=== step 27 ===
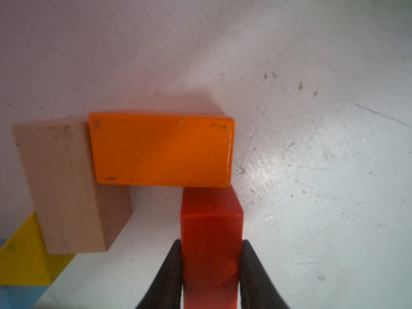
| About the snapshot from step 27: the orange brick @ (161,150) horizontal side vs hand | left |
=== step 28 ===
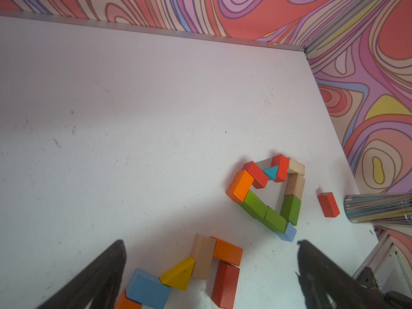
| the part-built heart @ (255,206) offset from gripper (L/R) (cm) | right by 9.9 |
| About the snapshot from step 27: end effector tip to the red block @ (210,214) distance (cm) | 3.2 |
